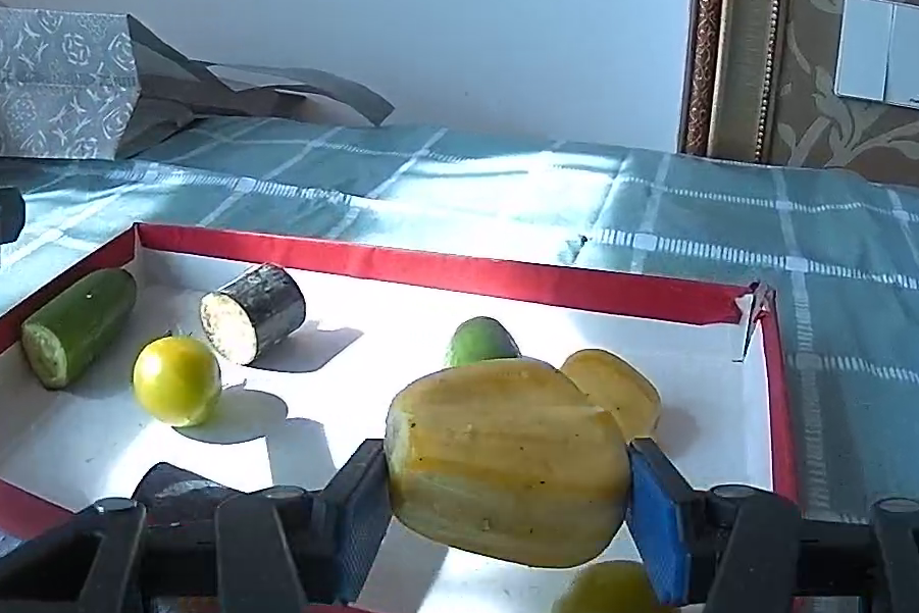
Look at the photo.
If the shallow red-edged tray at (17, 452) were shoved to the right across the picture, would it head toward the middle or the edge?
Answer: the middle
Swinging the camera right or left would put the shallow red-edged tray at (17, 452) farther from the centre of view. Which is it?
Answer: right
